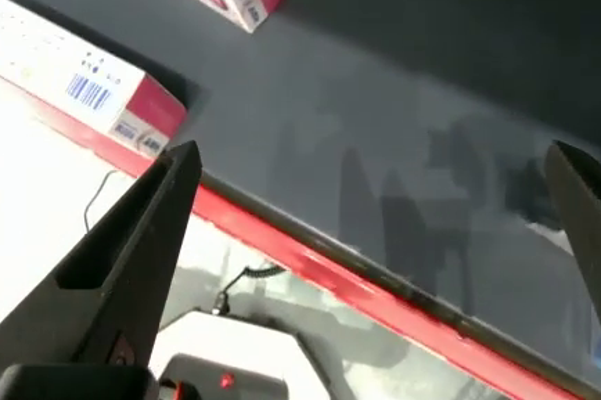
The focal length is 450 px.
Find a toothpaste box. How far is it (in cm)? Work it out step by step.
Position in the image: (92, 94)
Opposite edges: (17, 94), (55, 24)
Size in pixels = √((55 − 17)² + (94 − 24)²) = 80 px
Real size ≈ 4.9 cm
Distance = focal length × real size ÷ size in pixels = 450 × 4.9 ÷ 80 = 27.6 cm
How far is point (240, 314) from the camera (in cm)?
98.8
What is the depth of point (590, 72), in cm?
30.7
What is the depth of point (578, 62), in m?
0.309
